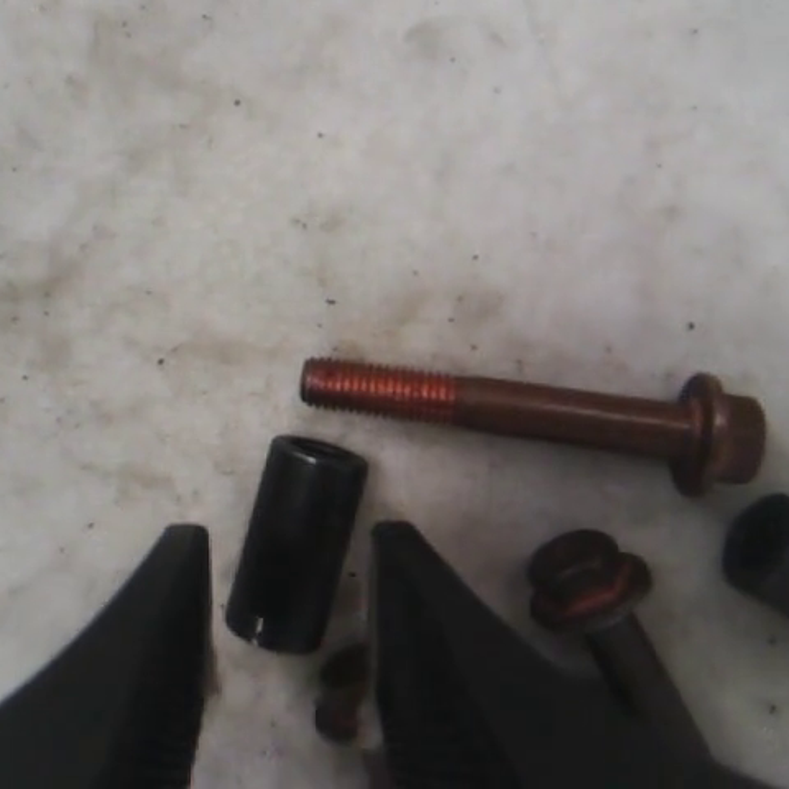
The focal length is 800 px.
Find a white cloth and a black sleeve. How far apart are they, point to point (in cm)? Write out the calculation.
White cloth: pixel (9, 245), depth ≈ 15.0 cm
Black sleeve: pixel (306, 493), depth ≈ 13.3 cm
Offset across the image ≈ 7.0 cm
Depth offset = 15.0 − 13.3 = 1.7 cm
Straight-line distance = √(offset across the image² + depth offset²) = √(7.0² + 1.7²) = 7.2 cm
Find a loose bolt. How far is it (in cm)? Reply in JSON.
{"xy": [536, 413], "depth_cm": 13.4}
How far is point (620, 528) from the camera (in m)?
0.143
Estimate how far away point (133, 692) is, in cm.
7.3
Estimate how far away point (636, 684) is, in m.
0.134
